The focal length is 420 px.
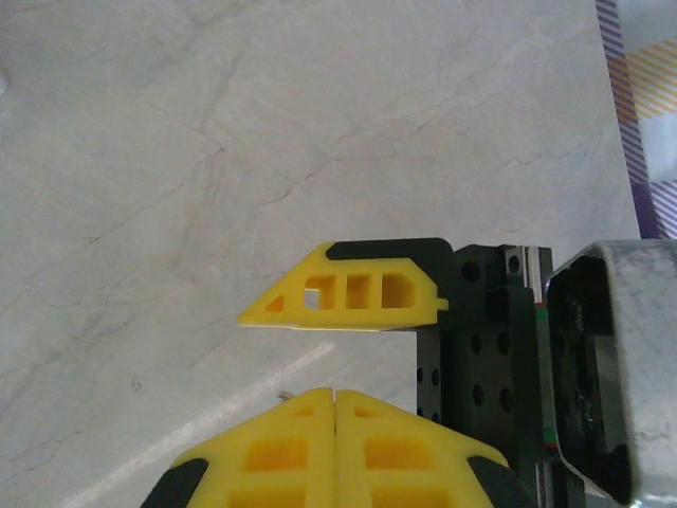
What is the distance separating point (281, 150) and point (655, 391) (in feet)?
0.877

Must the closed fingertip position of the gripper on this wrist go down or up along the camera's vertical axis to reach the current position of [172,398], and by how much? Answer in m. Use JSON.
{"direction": "down", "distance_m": 0.058}

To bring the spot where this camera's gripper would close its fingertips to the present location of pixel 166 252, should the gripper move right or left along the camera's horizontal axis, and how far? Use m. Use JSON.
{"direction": "left", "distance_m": 0.106}

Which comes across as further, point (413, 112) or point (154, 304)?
point (413, 112)

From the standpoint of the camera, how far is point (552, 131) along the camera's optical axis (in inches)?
17.51

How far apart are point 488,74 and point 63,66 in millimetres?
349

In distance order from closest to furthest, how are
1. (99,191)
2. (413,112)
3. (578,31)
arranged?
1. (99,191)
2. (413,112)
3. (578,31)

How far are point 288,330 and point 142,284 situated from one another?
0.346ft

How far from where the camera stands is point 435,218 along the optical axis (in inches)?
14.54

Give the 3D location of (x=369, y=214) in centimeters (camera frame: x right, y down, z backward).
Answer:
(3.0, -3.3, -33.6)

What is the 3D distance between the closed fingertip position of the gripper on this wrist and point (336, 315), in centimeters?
3.6

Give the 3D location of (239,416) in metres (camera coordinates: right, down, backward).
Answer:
(-0.065, 0.113, -0.291)

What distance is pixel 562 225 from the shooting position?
459 millimetres

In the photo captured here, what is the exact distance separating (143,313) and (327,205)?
149 mm

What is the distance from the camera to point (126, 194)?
0.825 feet

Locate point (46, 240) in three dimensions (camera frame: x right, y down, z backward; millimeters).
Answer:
(-162, -8, -233)

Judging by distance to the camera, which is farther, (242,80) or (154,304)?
(242,80)

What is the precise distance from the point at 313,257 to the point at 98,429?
0.208 metres

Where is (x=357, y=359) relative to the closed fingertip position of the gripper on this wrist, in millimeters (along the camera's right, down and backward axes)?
(19, 49, -243)

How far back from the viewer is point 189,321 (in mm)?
272

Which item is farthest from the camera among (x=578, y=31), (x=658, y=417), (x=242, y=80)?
(x=578, y=31)

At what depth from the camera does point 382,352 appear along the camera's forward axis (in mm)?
348

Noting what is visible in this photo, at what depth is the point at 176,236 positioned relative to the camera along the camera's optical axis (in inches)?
10.47

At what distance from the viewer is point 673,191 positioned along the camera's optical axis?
1.827 feet

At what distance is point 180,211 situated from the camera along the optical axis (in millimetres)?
267

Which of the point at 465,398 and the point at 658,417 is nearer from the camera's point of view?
the point at 658,417

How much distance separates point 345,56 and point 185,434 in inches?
11.68
